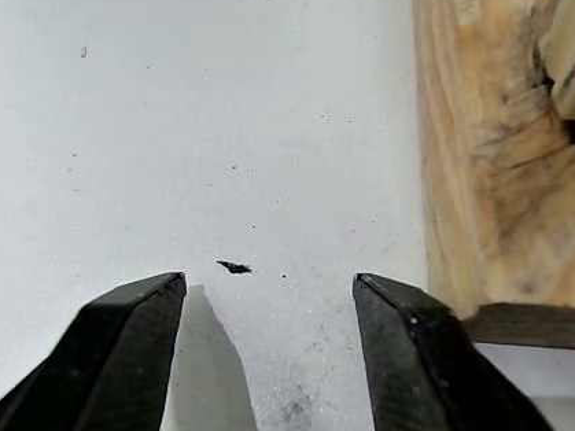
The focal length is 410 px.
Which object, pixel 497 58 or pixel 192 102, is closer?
pixel 497 58

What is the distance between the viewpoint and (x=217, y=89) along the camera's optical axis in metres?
0.148

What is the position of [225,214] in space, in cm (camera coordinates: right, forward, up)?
(-1.9, 12.4, 0.0)

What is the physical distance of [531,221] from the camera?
8.0 centimetres

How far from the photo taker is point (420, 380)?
0.061m

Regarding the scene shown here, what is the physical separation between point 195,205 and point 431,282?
0.071 m

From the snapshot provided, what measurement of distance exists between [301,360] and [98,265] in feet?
0.214

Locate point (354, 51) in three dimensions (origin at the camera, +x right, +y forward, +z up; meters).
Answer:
(0.023, 0.152, 0.056)

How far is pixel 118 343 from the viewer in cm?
6.5

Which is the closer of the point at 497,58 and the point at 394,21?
the point at 497,58

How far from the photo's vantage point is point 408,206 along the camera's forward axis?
12.2 cm

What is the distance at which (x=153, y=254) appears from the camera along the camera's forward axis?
0.120 m

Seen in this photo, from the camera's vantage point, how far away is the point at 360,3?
0.536ft

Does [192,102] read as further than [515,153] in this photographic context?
Yes

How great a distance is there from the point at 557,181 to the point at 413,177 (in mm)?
46

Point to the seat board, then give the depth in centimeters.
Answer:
[497, 191], 8.3 centimeters

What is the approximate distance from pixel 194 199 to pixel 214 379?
54mm

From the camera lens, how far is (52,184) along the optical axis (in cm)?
13.3
